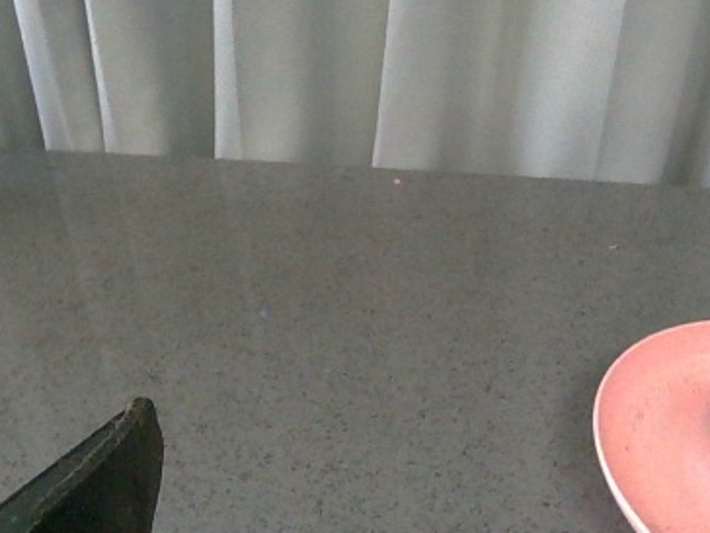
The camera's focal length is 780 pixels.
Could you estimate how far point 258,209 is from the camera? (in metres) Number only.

0.69

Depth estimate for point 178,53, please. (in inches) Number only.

29

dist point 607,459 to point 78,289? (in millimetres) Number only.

389

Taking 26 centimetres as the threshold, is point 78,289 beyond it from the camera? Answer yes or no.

yes

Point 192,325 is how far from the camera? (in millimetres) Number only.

537

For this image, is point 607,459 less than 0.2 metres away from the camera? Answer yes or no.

no

